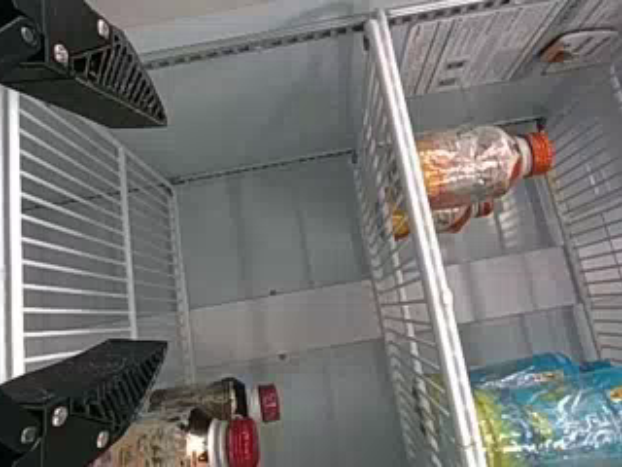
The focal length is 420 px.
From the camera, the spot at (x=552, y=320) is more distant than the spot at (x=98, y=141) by 140 millimetres.
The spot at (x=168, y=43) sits 343 millimetres from the camera.
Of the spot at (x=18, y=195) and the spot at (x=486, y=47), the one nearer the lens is the spot at (x=18, y=195).
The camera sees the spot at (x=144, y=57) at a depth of 347 millimetres.
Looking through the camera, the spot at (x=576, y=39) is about 420 millimetres away.
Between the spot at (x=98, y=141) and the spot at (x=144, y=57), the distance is 156 millimetres.
